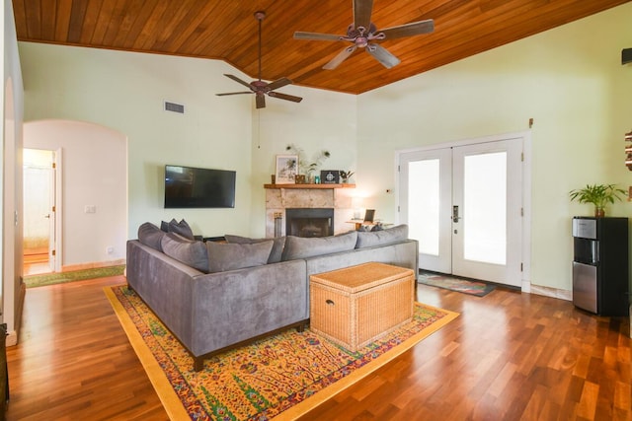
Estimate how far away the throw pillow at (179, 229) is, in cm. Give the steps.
Endpoints: (168, 225), (194, 236)
True size ≈ 35.1 cm
Size in the image = √((194 − 168)² + (236 − 225)²) = 28 px
Focal length ≈ 300 px
Distance from the camera = focal length × true size ÷ size in the image = 300 × 35.1 ÷ 28 = 376.1 cm
